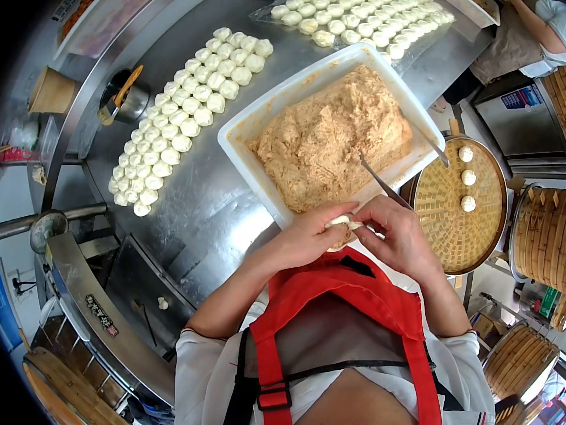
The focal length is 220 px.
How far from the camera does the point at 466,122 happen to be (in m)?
1.052

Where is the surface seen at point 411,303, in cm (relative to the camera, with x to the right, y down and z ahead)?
(16.9, 12.4, 23.4)

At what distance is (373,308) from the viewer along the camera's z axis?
0.226m

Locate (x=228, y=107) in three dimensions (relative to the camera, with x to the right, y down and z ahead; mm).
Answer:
(-144, -262, 489)

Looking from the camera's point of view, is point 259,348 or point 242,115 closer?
point 259,348

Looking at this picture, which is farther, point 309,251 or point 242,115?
point 242,115

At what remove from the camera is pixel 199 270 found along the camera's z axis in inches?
20.74

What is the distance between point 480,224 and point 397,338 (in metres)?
0.734

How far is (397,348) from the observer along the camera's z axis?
0.591 ft

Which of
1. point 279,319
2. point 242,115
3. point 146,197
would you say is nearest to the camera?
point 279,319

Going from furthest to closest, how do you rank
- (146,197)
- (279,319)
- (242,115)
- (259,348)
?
(146,197), (242,115), (279,319), (259,348)

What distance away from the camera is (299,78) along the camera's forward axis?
0.342m

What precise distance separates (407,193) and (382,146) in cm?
29.7

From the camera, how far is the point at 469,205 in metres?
0.529

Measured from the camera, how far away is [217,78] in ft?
1.434

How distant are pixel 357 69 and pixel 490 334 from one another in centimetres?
190.1

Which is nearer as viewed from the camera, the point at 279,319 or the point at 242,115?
the point at 279,319

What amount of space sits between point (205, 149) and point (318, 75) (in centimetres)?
31.5

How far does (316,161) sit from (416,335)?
1.008 feet

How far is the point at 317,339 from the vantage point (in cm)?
21.6

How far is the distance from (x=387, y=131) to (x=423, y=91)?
0.241 metres

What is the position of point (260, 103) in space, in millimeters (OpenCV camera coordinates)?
(-46, -196, 357)

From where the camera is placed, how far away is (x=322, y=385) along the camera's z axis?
0.152 m
